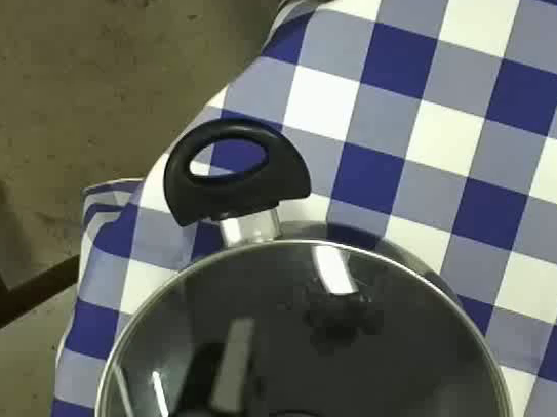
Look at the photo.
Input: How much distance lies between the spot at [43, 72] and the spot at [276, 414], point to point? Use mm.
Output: 1107 mm
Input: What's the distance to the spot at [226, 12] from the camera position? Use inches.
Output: 53.3 in
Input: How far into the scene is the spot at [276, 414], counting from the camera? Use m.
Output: 0.456 m
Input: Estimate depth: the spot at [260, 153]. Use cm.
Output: 53.4 cm
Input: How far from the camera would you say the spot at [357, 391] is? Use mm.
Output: 460 mm
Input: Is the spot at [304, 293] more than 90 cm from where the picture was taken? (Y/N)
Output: N
